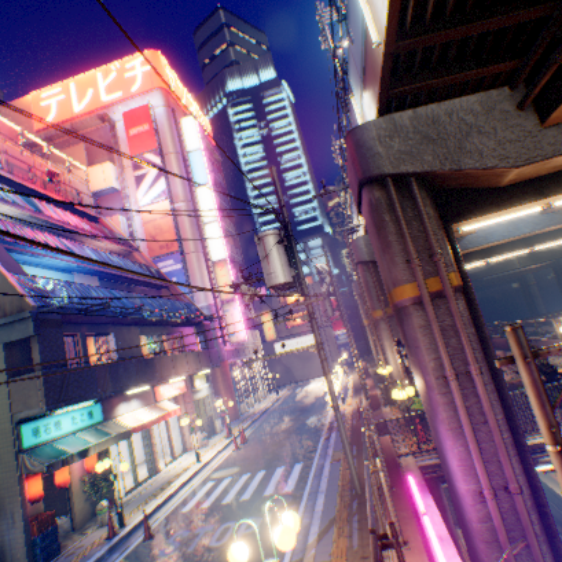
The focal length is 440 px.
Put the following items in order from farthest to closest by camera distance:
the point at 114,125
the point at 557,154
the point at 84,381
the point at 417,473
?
the point at 114,125, the point at 84,381, the point at 417,473, the point at 557,154

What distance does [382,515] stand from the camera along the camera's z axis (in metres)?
7.27

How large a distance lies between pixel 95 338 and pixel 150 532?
348 inches

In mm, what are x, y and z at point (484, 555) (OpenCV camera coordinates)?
(4454, 6021, 10280)

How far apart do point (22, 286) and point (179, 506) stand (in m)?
9.52

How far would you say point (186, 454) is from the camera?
81.7ft

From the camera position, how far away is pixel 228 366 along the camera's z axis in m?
35.2

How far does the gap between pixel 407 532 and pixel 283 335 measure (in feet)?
170

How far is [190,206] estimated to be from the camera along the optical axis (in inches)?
1436

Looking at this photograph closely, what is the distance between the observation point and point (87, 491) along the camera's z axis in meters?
16.6

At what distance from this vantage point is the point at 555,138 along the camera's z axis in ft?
33.6

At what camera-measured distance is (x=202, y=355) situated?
2741 centimetres

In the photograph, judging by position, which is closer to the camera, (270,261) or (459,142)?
(459,142)

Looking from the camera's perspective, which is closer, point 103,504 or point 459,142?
point 459,142

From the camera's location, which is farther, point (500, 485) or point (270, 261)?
point (270, 261)

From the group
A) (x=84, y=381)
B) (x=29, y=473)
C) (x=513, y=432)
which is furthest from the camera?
(x=84, y=381)

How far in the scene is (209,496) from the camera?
1652cm

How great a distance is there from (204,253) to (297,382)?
2625 cm

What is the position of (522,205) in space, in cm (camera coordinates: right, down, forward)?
(627, -200, 1163)

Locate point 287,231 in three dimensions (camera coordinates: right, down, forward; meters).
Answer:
(0.19, -1.53, 13.30)

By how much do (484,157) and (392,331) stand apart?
50.0 ft

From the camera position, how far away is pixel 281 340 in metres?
59.1

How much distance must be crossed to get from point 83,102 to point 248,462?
34770 mm
